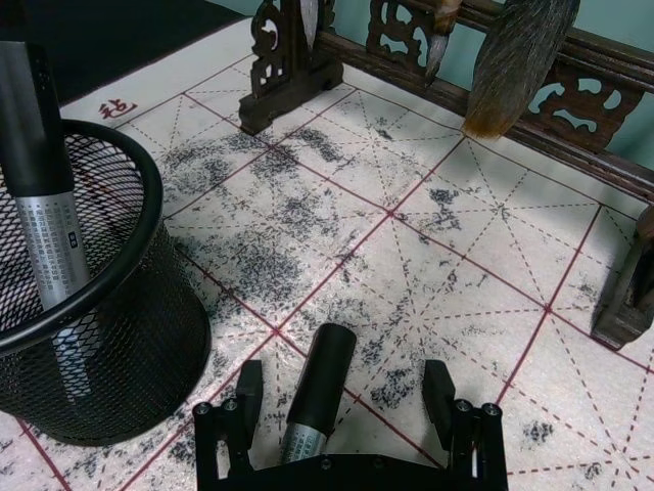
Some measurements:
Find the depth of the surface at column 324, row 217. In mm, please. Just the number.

241

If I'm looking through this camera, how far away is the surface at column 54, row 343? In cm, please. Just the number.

11.0

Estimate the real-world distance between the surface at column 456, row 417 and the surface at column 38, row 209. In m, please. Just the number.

0.153

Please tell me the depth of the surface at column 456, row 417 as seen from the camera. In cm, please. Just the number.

13.4

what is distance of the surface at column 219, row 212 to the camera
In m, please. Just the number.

0.242

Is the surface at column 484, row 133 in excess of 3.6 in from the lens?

Yep

